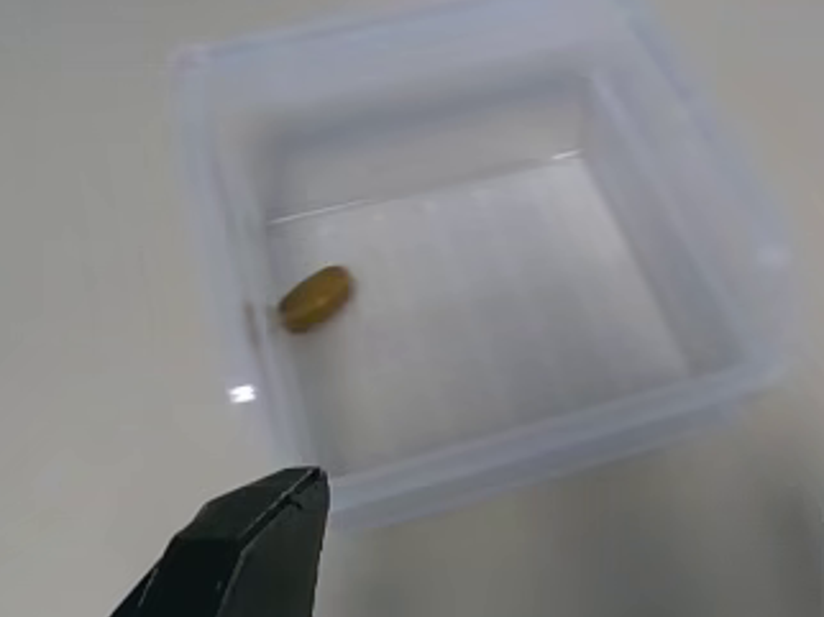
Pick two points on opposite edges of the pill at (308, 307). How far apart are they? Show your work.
Real size ≈ 1.9 cm
Edge pixels: (286, 330), (346, 270)
Size in the image = √((346 - 286)² + (330 - 270)²) = 85 px
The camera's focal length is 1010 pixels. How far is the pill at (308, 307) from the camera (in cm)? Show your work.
Depth = focal length × real size / size in the image = 1010 × 1.9 / 85 = 22.6 cm
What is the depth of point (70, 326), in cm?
22.7
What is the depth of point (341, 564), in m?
0.19
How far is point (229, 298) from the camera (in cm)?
22.9
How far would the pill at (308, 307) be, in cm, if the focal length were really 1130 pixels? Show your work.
Depth = focal length × real size / size in the image = 1130 × 1.9 / 85 = 25.3 cm
